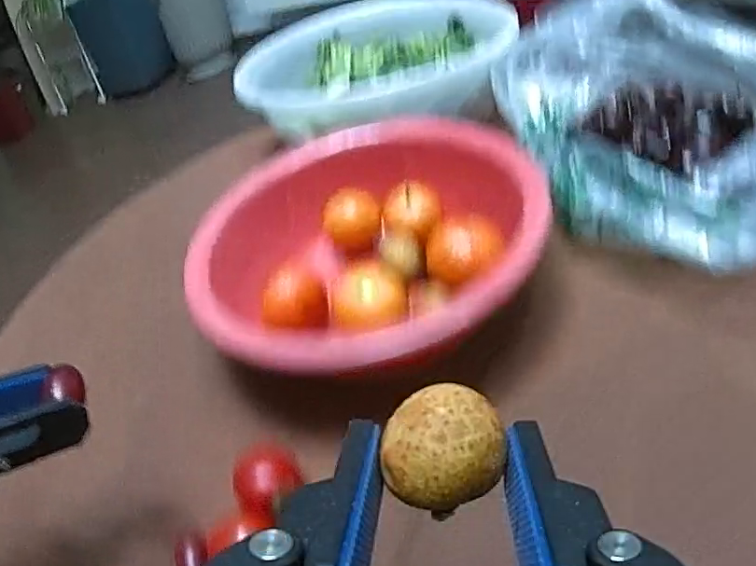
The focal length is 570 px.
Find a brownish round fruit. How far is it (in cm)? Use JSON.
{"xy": [441, 439], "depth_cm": 10.8}
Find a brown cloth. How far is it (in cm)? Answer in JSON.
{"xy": [747, 427], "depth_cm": 23.0}
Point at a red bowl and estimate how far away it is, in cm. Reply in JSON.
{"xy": [259, 225], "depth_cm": 33.9}
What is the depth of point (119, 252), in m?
0.411
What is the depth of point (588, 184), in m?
0.307
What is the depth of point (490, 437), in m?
0.111
